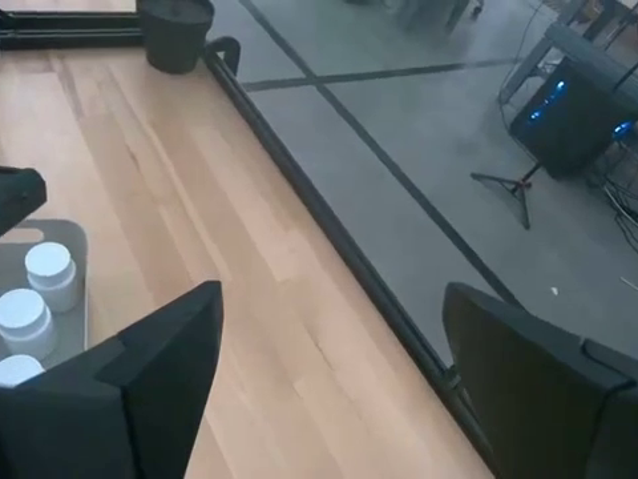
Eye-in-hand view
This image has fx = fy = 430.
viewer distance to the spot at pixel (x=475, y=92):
10 ft.
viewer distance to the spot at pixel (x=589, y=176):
9 ft.
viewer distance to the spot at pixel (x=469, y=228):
7 ft.
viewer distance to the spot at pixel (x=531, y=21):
13 ft.
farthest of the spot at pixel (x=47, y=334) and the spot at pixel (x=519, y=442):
The spot at pixel (x=47, y=334).
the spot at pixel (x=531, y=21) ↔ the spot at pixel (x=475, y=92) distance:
6 ft.
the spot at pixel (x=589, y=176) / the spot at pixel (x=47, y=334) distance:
10 ft.
